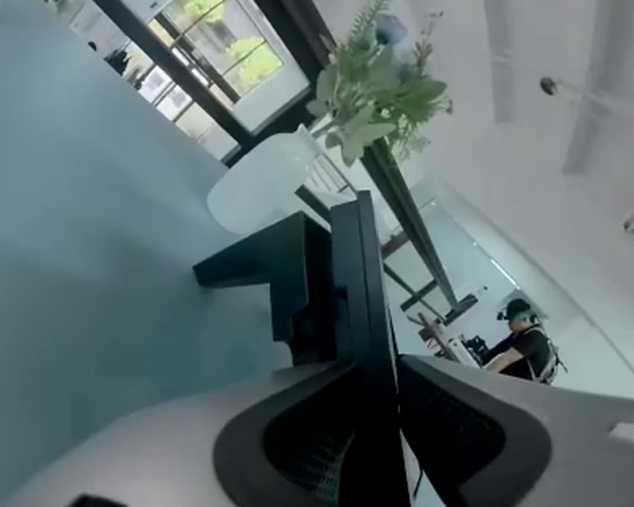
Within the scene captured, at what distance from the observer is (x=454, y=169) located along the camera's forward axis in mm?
3394

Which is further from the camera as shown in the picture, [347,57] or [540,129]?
[540,129]

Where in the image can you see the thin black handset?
(353, 277)

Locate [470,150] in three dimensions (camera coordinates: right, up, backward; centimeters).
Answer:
(247.3, 171.6, -327.8)

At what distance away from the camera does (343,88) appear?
0.24 metres

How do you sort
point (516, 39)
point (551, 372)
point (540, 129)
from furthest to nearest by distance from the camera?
point (540, 129), point (516, 39), point (551, 372)

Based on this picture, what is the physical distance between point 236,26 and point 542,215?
8200 mm

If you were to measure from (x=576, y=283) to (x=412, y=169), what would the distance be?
10.382ft

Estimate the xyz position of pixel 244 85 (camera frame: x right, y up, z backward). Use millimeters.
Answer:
(-2361, 4848, -6416)

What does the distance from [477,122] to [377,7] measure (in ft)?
14.95

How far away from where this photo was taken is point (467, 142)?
10.978ft

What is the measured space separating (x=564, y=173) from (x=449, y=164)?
6.003ft

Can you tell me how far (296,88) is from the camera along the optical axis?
6482mm

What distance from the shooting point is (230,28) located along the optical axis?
16.796 ft

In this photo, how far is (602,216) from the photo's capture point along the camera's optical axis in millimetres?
1789

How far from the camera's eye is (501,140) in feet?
9.61

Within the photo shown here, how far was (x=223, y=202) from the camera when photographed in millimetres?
257

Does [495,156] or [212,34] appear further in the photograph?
[212,34]
